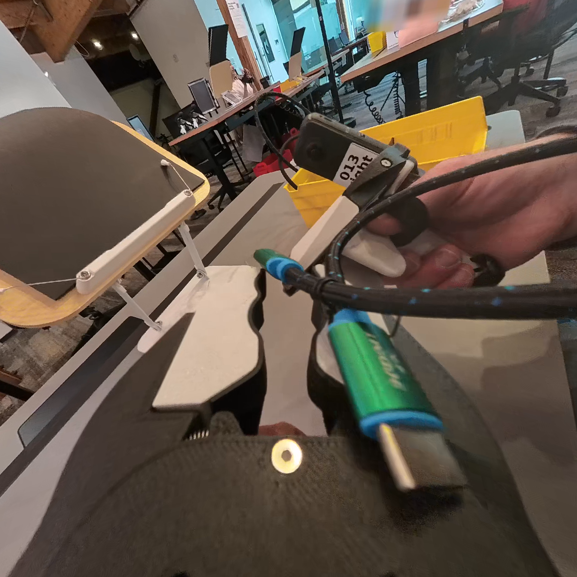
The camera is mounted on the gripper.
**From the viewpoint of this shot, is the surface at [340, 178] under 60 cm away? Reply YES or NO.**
YES

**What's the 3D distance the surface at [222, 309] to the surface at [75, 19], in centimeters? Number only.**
737.8

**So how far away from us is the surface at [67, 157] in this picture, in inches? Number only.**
14.4

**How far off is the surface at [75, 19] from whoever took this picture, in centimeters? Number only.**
428.9

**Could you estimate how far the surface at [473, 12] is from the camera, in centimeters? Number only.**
116.9

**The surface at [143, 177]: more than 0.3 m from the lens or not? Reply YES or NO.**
YES

